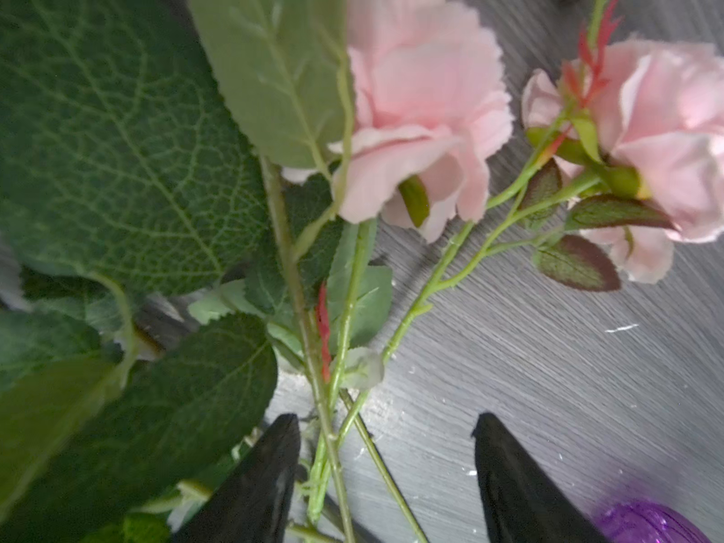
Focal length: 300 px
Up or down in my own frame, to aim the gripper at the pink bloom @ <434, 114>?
up
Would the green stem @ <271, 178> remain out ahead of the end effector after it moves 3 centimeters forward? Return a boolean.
false
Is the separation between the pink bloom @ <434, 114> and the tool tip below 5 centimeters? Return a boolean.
false
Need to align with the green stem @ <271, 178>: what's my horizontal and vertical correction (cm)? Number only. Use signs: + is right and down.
-2.7, -7.1
